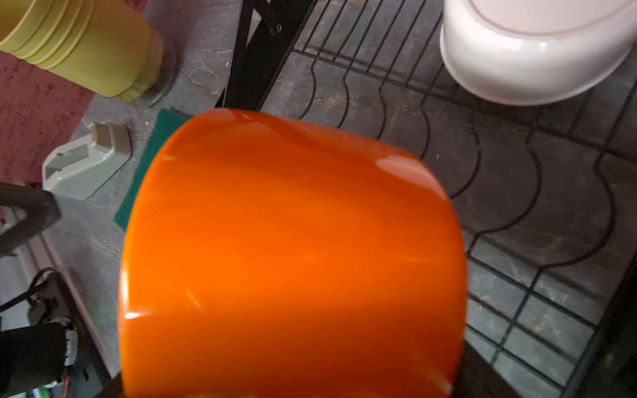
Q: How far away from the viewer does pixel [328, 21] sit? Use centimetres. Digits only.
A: 26
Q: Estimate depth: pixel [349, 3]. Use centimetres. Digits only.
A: 26
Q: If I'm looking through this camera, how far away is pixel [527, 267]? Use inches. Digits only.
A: 7
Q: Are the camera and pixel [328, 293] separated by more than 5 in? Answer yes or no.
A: No
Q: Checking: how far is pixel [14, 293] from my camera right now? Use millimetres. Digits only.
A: 422
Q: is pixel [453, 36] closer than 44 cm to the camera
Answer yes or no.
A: Yes
